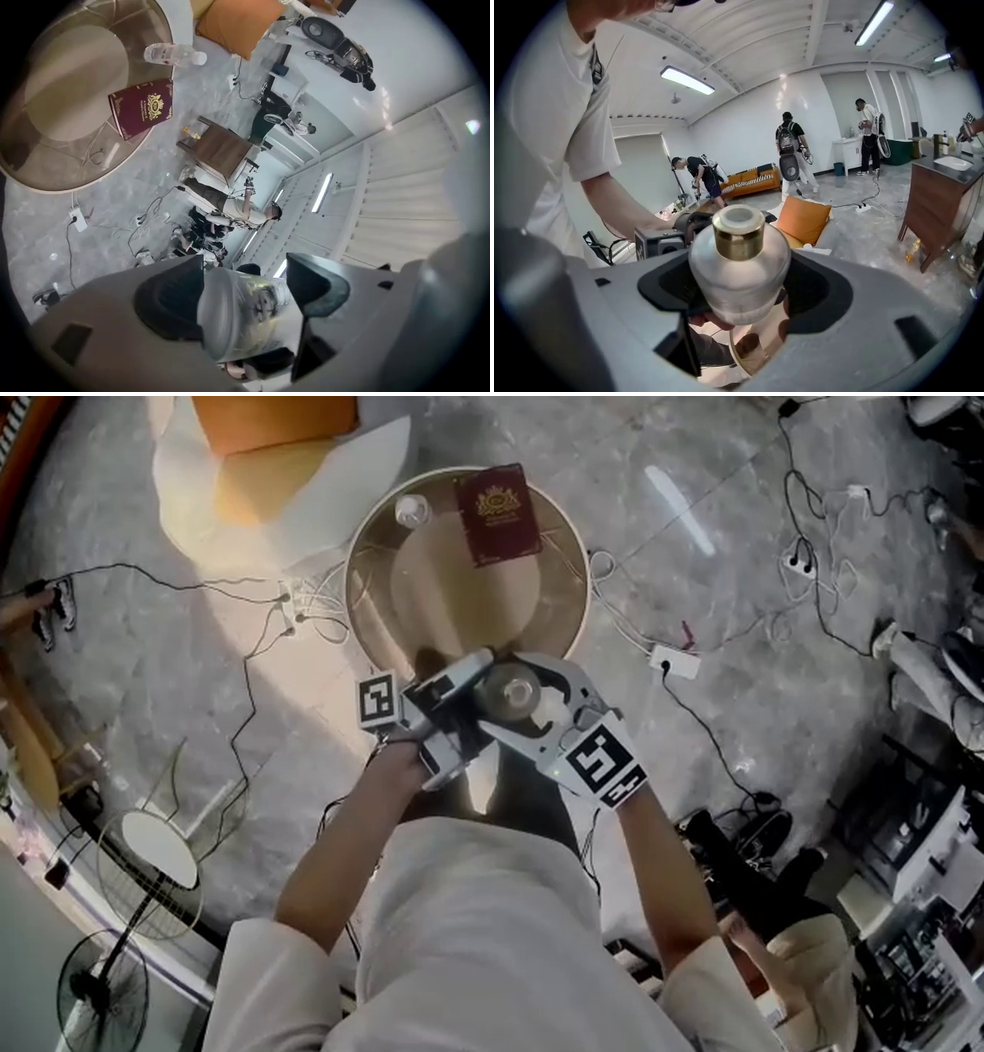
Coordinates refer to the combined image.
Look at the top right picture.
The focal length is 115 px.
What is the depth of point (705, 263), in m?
0.063
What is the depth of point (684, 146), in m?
3.391
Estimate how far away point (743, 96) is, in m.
2.650
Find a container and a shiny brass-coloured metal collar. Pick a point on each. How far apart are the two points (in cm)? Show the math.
Container: pixel (739, 272), depth: about 5.9 cm
Shiny brass-coloured metal collar: pixel (739, 237), depth: about 5.8 cm
Difference in the image plane: about 2.2 cm
Depth difference = 5.9 - 5.8 = 0.1 cm
Distance = sqrt(difference in the image plane^2 + depth difference^2) = sqrt(2.2^2 + 0.1^2) = 2.2 cm
